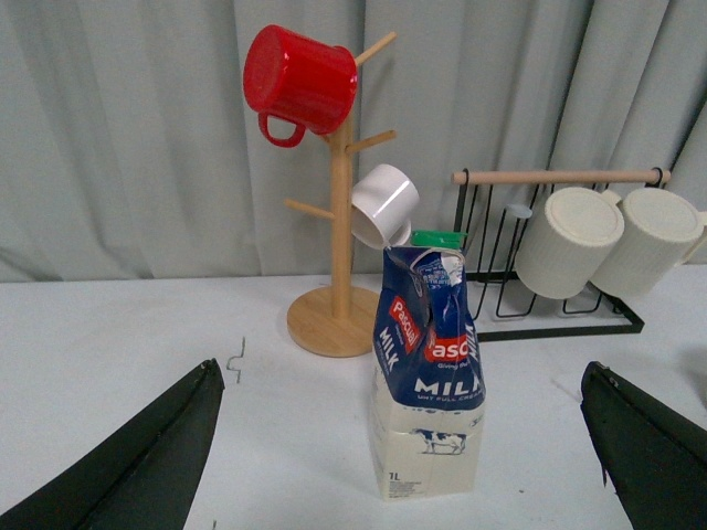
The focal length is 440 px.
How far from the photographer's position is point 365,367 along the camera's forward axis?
1.527ft

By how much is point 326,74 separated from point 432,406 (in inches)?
10.14

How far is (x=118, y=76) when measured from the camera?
1.431 ft

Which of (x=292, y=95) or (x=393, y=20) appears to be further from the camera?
(x=393, y=20)

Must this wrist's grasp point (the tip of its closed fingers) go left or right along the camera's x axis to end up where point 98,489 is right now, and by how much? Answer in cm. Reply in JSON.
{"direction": "left", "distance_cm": 4.5}

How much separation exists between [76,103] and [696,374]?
71.8cm

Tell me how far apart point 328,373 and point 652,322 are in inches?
15.95

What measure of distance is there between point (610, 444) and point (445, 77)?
1.455ft

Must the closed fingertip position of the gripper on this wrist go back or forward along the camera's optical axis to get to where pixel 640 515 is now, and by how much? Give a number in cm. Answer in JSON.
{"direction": "back", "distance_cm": 1.9}

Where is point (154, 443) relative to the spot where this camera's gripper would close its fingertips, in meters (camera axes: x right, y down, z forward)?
(-0.042, 0.007, -0.030)

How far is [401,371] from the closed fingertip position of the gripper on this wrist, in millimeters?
182

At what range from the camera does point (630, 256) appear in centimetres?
43.8

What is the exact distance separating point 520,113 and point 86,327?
1.835 ft

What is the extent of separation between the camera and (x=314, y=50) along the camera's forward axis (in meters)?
0.339

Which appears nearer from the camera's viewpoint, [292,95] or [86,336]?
[292,95]

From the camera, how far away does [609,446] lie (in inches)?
3.53

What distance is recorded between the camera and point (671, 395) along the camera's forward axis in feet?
1.436

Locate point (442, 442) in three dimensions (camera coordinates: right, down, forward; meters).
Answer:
(0.061, 0.116, 0.299)

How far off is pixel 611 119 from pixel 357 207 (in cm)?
31.6

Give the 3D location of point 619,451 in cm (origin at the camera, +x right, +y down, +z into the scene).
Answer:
(5.3, 3.6, 8.7)

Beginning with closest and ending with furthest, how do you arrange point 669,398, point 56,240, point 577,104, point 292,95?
point 292,95 → point 669,398 → point 577,104 → point 56,240

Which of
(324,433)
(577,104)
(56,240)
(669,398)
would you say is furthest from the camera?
(56,240)

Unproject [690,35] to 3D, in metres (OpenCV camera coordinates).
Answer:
(0.350, -0.245, 0.454)

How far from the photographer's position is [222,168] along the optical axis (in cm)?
50.7

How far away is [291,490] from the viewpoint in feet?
1.139

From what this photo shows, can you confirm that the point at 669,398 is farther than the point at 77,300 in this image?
No

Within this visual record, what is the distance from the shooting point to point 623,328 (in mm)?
516
